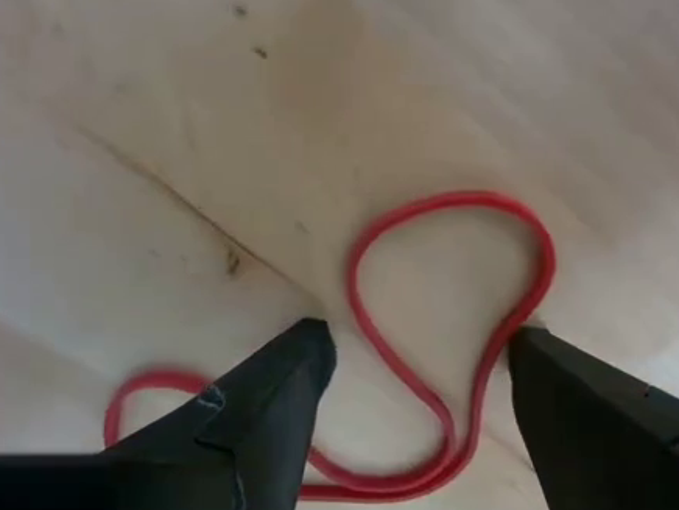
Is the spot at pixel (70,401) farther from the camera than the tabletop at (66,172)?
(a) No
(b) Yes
b
